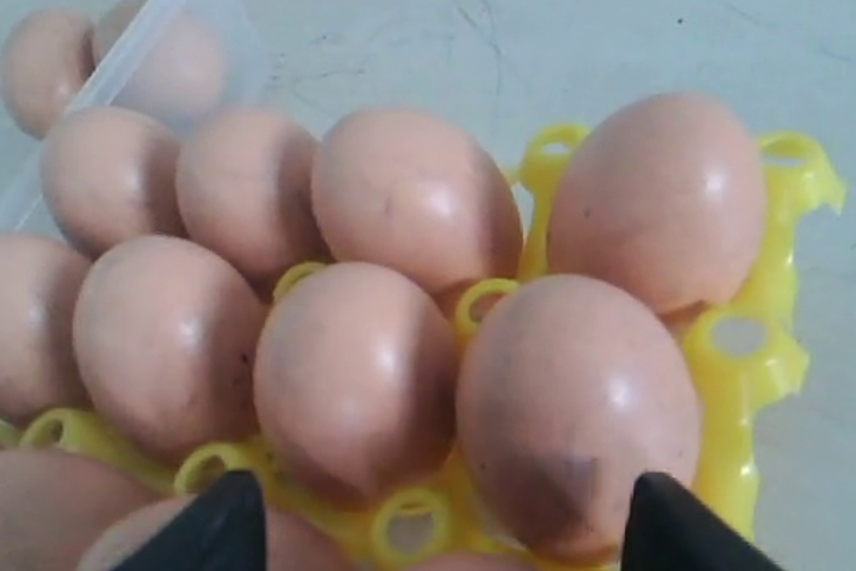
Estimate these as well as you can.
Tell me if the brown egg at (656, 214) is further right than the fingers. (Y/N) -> Y.
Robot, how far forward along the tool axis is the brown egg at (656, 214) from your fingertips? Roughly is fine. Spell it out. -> Fifty-one millimetres.
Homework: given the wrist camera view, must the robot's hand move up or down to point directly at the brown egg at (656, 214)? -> Up.
